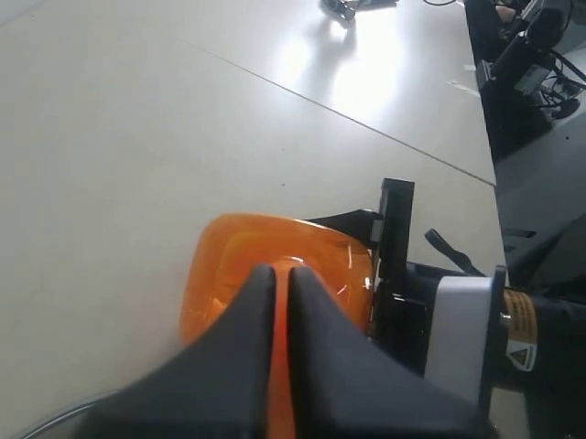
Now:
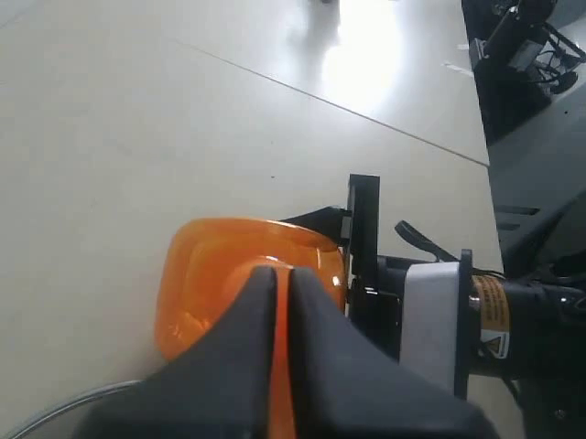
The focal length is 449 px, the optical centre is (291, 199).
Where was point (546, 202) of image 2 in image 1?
[545, 225]
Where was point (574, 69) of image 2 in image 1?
[576, 97]
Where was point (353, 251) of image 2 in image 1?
[382, 255]
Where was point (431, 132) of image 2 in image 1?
[440, 148]
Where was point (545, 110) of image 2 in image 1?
[546, 134]
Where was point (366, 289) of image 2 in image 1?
[394, 295]
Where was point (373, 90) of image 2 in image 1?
[383, 104]
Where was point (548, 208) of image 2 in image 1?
[547, 231]
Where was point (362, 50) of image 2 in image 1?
[372, 65]
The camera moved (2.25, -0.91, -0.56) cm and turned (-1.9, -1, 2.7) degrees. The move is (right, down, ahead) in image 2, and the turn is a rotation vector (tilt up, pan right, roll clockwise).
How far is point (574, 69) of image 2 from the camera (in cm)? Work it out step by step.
In image 1: (576, 97)
Lens distortion: small
Corrected for the turn = (576, 97) rotated by (1.9, 1, -2.7) degrees = (584, 66)
Disparity in x = 584 - 574 = 10 px
Pixels from centre = 584 - 291 = 293 px
Depth = (focal length * move right - pixels from centre * move ahead) / disparity = (449 * 2.25 - 293 * (-0.56)) / 10 = (1010.25 - (-164.08)) / 10 = 1174.33 / 10 = 117.4 cm
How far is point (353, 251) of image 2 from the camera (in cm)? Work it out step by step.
In image 1: (382, 255)
Lens distortion: small
Corrected for the turn = (382, 255) rotated by (1.9, 1, -2.7) degrees = (392, 236)
Disparity in x = 392 - 353 = 39 px
Pixels from centre = 392 - 291 = 101 px
Depth = (focal length * move right - pixels from centre * move ahead) / disparity = (449 * 2.25 - 101 * (-0.56)) / 39 = (1010.25 - (-56.56)) / 39 = 1066.81 / 39 = 27.4 cm
